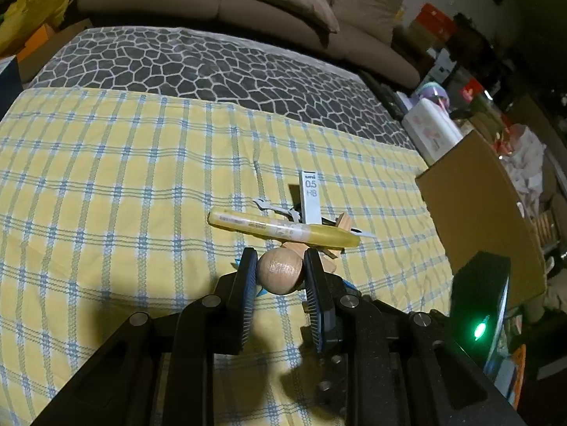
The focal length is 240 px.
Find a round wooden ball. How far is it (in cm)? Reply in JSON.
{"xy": [280, 265], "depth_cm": 10.8}
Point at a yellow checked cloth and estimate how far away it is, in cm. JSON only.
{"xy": [93, 191], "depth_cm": 16.8}
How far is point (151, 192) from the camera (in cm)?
19.4
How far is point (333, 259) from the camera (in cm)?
23.9
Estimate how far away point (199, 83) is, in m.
0.303
